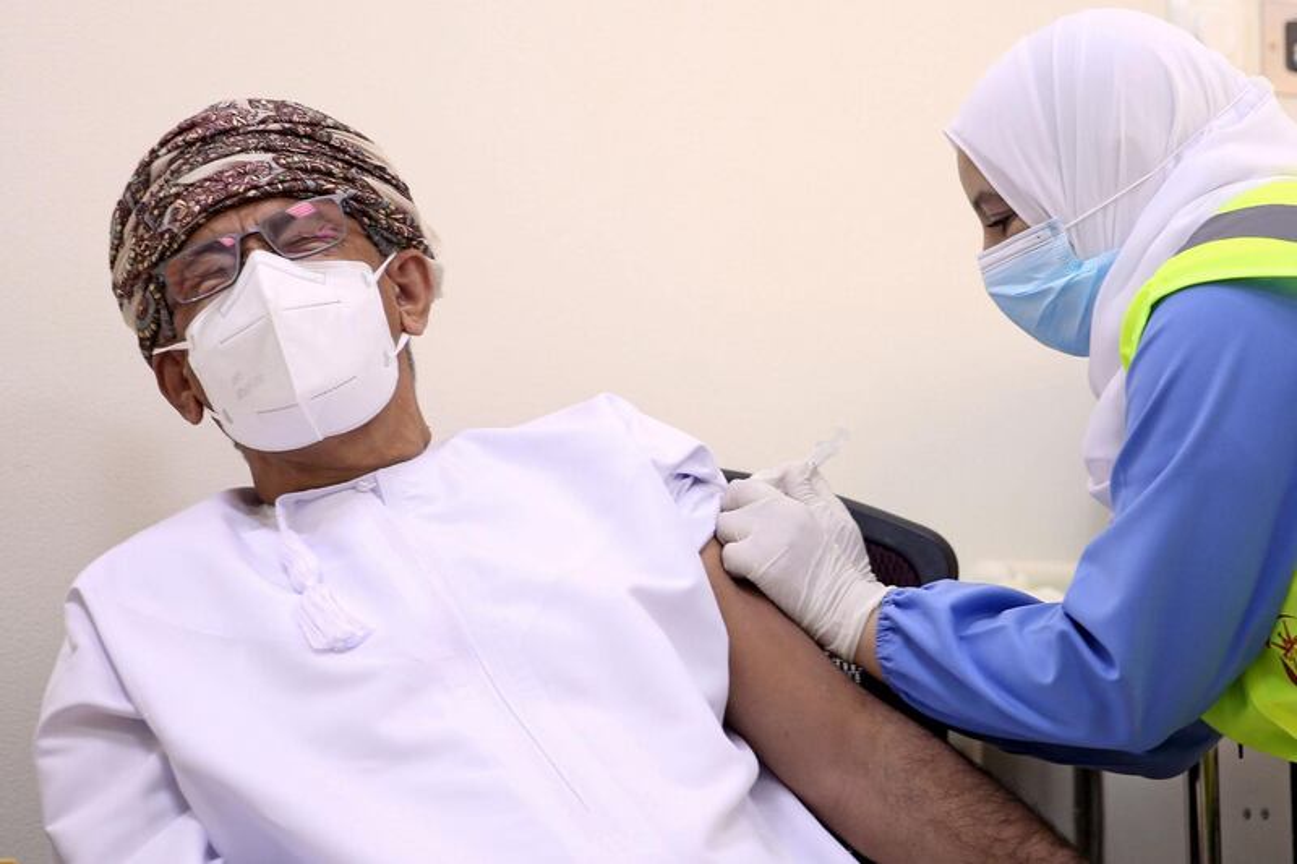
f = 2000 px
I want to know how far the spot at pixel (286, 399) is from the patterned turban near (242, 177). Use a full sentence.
Going straight from the spot at pixel (286, 399) to the patterned turban near (242, 177) covers 0.15 m.
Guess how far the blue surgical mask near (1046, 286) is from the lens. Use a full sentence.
The blue surgical mask near (1046, 286) appears at a camera distance of 1.36 m.
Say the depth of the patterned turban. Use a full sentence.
The camera sees the patterned turban at a depth of 1.29 m.
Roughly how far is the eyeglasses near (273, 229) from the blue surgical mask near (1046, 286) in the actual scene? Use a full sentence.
The Euclidean distance from the eyeglasses near (273, 229) to the blue surgical mask near (1046, 286) measures 0.52 m.
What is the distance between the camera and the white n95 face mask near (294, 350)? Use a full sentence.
From the look of it, the white n95 face mask near (294, 350) is 1.25 m from the camera.
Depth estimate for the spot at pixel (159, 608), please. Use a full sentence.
From the look of it, the spot at pixel (159, 608) is 1.24 m from the camera.
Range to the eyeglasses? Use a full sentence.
Relative to the camera, the eyeglasses sit at a depth of 1.28 m.
